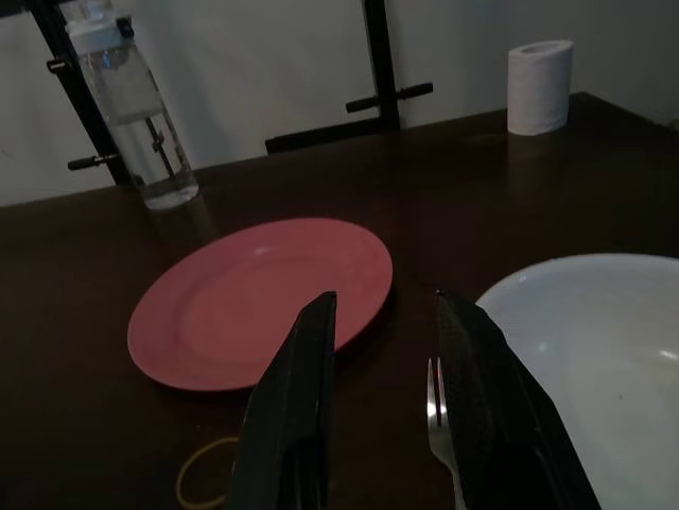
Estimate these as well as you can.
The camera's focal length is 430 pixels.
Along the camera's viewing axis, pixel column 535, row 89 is twenty inches out.
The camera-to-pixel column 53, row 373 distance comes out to thirteen inches.
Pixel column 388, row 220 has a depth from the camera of seventeen inches.
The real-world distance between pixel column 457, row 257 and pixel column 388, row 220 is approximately four inches.
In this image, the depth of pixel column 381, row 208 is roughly eighteen inches.
